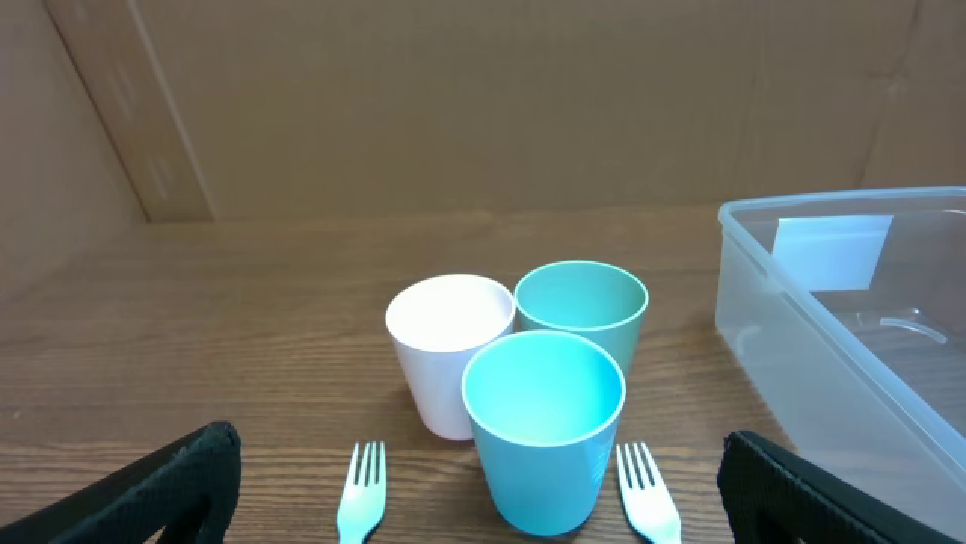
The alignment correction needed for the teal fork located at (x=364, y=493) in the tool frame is 6.7 centimeters left and 15.9 centimeters down.
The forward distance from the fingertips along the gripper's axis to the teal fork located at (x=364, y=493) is 12.1 centimeters.
